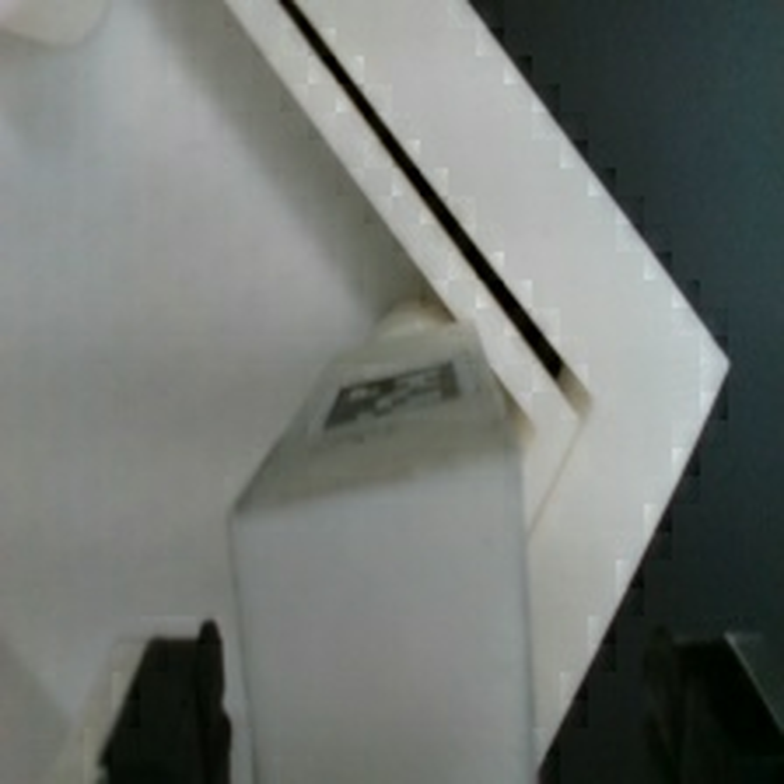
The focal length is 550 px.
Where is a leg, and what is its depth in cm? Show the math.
Pixel: (393, 526)
Edge pixels: (236, 558), (523, 545)
Apparent size = sqrt((523 - 236)^2 + (558 - 545)^2) = 287 px
True size ≈ 3.0 cm
Depth = focal length * true size / apparent size = 550 * 3.0 / 287 = 5.7 cm
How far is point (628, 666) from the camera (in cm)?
15.3
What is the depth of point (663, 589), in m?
0.150
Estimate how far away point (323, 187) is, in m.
0.144
